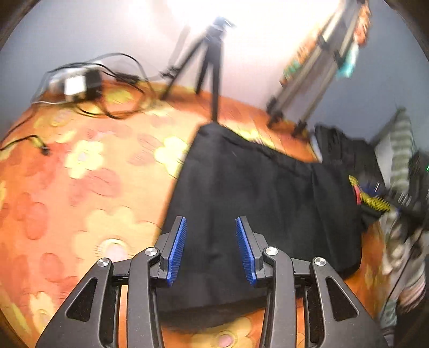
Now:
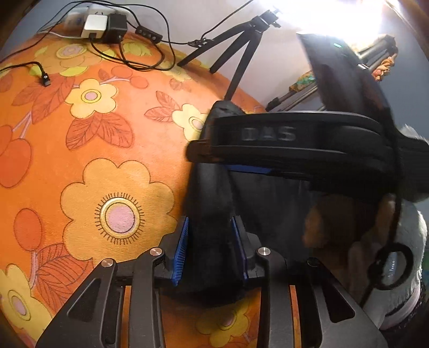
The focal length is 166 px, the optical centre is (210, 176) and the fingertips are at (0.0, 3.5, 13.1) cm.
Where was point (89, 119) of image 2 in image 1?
[83, 177]
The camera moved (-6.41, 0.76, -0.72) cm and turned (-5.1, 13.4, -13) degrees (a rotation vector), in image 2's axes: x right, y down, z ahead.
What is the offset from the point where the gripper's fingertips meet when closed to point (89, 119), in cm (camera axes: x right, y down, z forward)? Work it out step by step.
In image 1: (83, 177)
Lens distortion: too large to triangulate
Estimated depth ≈ 12.8 cm
Right of the camera ≈ -12.5 cm
Down from the camera ≈ -5.8 cm
From the fingertips = (right, down, depth) − fingertips = (-12.5, -5.8, 12.8) − (0.0, 3.5, 13.1) = (-12.5, -9.3, -0.3) cm
Would the fingertips close on that exact spot? no
